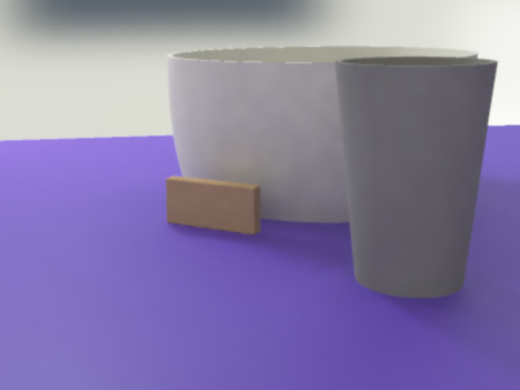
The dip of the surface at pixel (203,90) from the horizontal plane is 88 deg.
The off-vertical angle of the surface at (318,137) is 6 deg.
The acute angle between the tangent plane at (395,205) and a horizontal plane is 84 deg.
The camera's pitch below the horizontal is 14 deg.
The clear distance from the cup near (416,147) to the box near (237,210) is 7.7 cm.
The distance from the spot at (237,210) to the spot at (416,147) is 15.2 cm.
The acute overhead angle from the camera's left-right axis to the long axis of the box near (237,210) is 26 deg.
